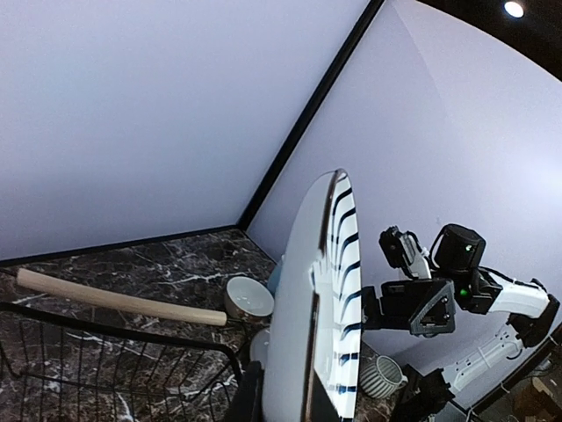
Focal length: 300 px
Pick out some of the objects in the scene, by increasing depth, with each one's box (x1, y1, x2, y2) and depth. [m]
wooden rolling pin: [16, 269, 227, 326], 0.227 m
black wire dish rack: [0, 302, 241, 422], 0.320 m
white bowl: [225, 276, 274, 320], 0.628 m

